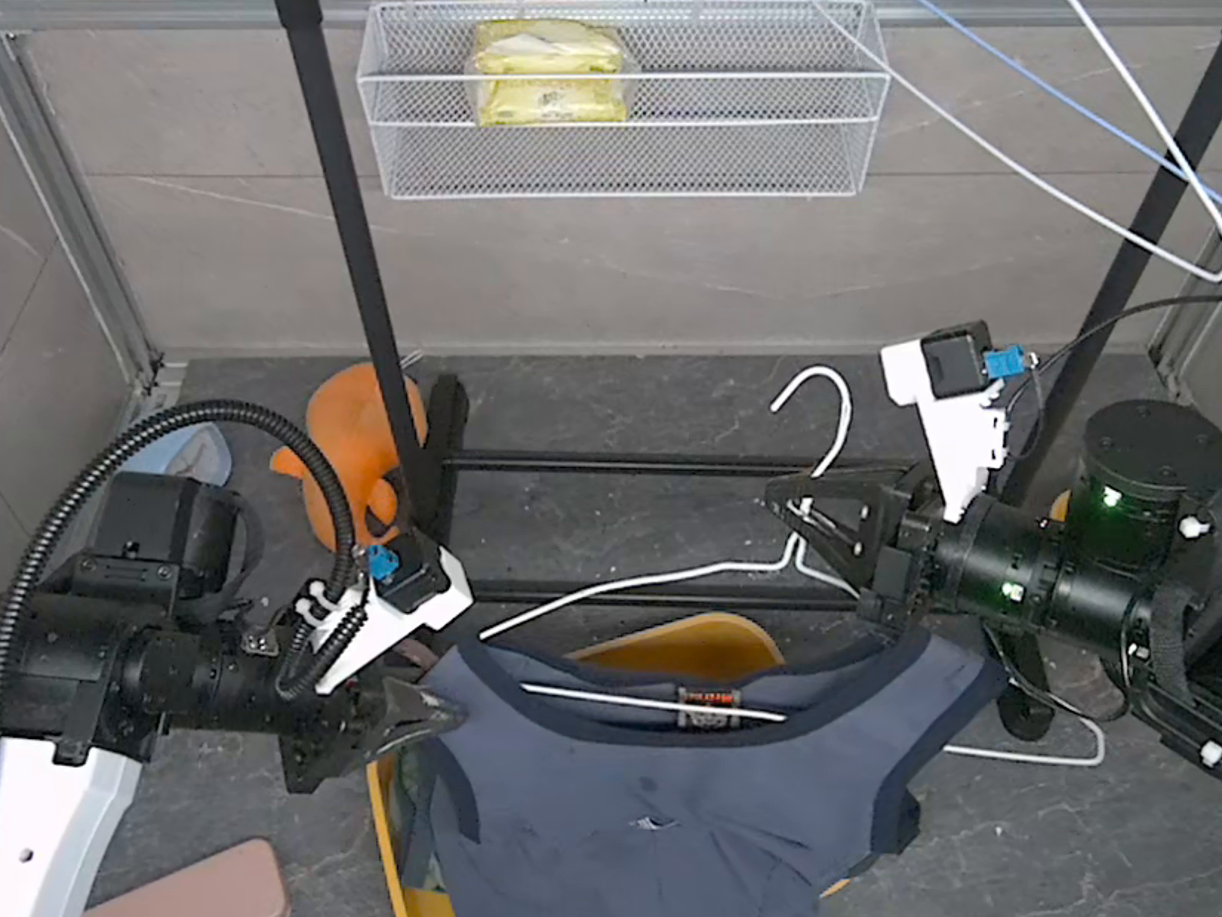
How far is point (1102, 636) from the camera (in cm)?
49.9
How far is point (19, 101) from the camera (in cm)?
98.9
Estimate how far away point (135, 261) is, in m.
1.173
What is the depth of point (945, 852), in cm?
87.9
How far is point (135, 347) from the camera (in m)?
1.237
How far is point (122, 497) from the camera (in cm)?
51.8
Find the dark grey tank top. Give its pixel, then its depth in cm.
(582, 828), 75.0 cm
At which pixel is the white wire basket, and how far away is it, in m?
(520, 97), 0.879 m
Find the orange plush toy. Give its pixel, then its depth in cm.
(347, 406), 107.4 cm
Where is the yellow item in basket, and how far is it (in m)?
(531, 73), 0.887 m
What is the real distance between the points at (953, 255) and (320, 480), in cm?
86.2
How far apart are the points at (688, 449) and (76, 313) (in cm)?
66.6
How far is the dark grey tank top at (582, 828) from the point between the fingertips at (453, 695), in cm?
17.1
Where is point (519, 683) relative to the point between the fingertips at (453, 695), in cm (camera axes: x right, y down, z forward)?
3.8, -0.5, 1.2
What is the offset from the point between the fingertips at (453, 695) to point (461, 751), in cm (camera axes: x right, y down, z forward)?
0.1, 4.0, 2.3
